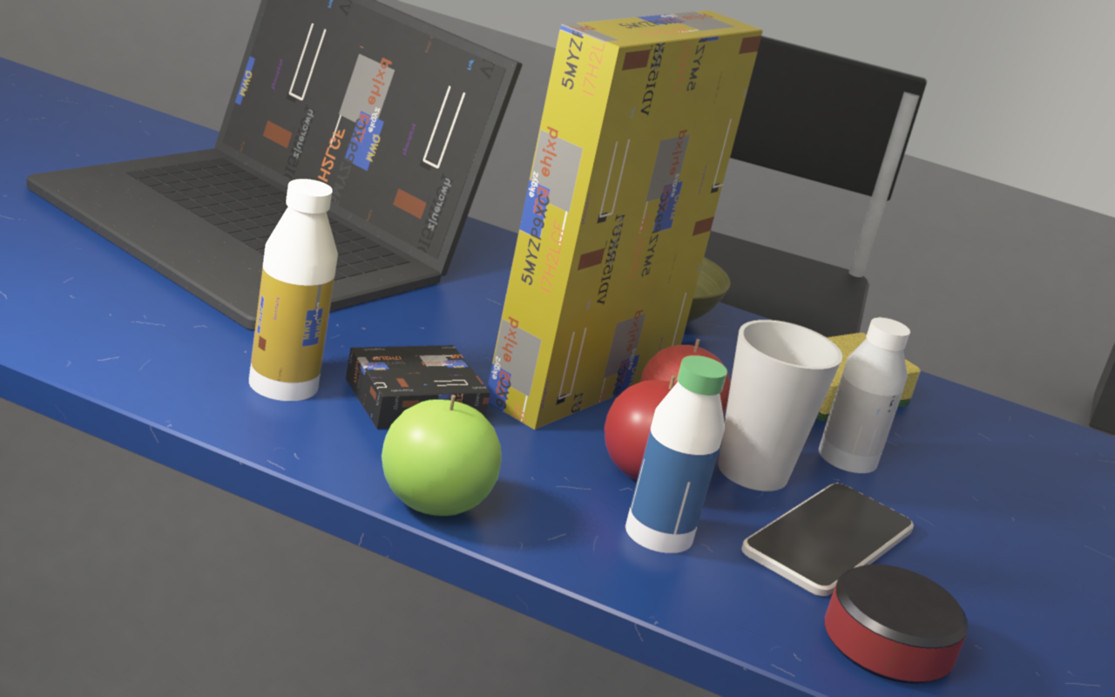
Euclidean the box @ (411, 380)–the surface at (327, 653) ... 127.3 centimetres
the phone @ (827, 537) depth ... 104.7 centimetres
the laptop @ (328, 123) z-depth ... 139.9 centimetres
farther one between the can @ (895, 623) and the box @ (411, 380) ... the box
farther item, the surface at (646, 673) vs the surface at (223, 193) ... the surface at (646, 673)
closest between the surface at (830, 333) and the surface at (865, 468) ... the surface at (865, 468)
